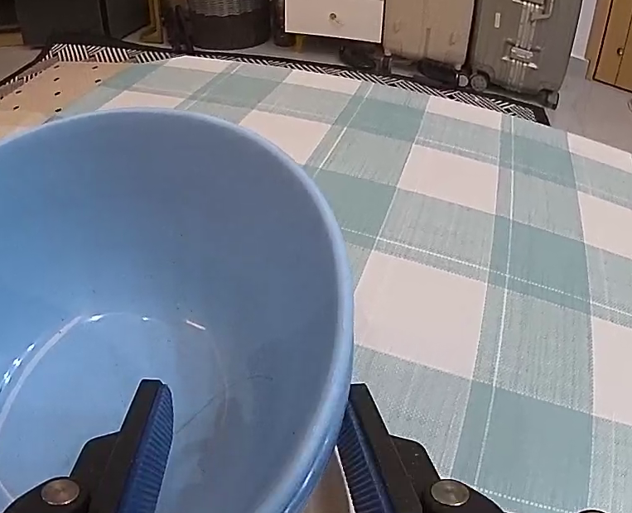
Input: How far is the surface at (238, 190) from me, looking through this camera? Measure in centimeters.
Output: 14.8 centimeters.
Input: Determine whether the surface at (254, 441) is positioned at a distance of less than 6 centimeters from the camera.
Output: No.
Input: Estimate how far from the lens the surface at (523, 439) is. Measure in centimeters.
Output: 24.3 centimeters.
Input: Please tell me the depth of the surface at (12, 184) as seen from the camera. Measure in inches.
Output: 5.8 inches.
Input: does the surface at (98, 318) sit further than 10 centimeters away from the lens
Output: Yes.
